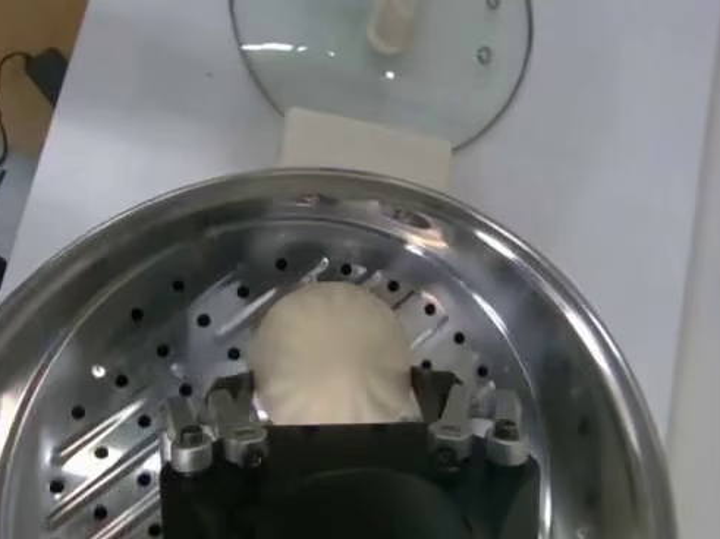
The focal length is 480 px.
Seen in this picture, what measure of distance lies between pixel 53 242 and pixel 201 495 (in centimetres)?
32.0

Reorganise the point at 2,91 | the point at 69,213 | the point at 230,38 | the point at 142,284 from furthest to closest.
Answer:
the point at 2,91
the point at 230,38
the point at 69,213
the point at 142,284

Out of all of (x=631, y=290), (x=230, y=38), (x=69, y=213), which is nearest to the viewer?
(x=69, y=213)

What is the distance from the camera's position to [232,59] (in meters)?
0.415

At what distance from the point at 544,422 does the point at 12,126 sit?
3.906 ft

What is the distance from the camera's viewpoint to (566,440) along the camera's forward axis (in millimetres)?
237

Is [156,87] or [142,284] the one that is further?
[156,87]

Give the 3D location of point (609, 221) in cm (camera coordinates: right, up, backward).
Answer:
(23.8, 4.6, -48.2)

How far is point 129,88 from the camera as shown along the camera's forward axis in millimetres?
391

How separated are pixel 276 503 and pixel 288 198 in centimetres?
14.6

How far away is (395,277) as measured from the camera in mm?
258

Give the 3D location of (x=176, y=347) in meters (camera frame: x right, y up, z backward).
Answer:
(-0.094, -0.040, -0.241)

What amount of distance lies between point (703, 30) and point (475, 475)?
585 mm

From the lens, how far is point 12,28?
1022mm

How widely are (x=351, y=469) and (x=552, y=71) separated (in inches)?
18.29

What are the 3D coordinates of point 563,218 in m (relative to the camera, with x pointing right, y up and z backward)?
(0.191, 0.047, -0.471)

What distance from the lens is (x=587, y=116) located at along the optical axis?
0.487 metres

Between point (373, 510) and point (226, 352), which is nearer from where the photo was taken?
point (373, 510)

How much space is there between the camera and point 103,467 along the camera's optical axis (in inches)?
8.80

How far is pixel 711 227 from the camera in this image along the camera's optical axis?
0.504 meters

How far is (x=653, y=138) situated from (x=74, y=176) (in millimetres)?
539

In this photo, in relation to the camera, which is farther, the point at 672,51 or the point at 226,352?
the point at 672,51

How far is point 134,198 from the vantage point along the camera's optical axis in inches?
15.09
